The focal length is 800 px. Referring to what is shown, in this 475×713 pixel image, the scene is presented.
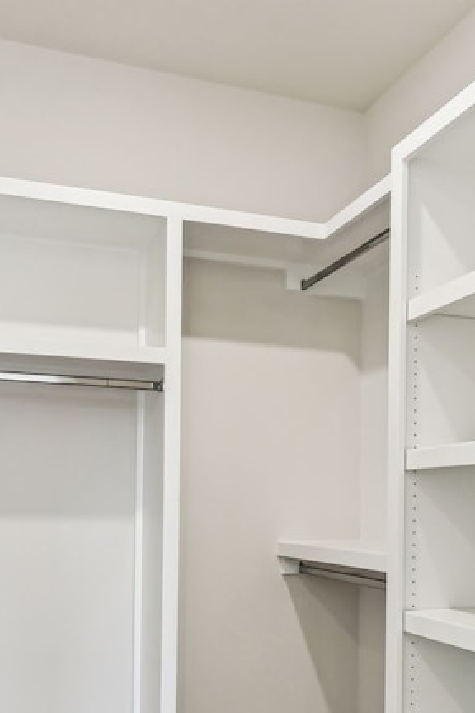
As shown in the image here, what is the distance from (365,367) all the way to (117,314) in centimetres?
99

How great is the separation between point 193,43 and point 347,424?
1.45 metres

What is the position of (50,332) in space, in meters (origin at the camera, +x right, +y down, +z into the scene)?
(-0.64, -0.07, 2.78)

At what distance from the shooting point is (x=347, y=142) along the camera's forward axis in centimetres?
337

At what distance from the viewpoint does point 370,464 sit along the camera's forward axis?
10.1 ft

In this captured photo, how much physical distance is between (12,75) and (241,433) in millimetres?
1450

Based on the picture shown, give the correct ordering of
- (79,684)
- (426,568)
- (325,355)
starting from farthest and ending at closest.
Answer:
(325,355) > (79,684) > (426,568)

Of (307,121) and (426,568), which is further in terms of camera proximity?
(307,121)

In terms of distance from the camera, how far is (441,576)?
6.70 feet

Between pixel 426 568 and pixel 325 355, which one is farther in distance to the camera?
pixel 325 355

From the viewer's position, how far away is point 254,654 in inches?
113

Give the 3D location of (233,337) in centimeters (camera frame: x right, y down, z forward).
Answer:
(-2, -6, 304)

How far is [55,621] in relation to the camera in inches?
104

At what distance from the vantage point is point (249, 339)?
307cm

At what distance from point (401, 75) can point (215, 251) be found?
94 centimetres

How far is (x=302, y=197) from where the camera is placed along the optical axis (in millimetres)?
3258

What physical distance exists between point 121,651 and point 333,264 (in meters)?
1.56

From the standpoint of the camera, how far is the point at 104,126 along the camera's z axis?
3.00 m

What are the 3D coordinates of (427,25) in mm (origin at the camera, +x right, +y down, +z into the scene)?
(621, -1052, 2873)

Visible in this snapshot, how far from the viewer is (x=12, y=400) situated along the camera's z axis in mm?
2714

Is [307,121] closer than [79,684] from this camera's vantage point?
No

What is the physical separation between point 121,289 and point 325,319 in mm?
819

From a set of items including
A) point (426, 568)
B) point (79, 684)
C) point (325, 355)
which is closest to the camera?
point (426, 568)
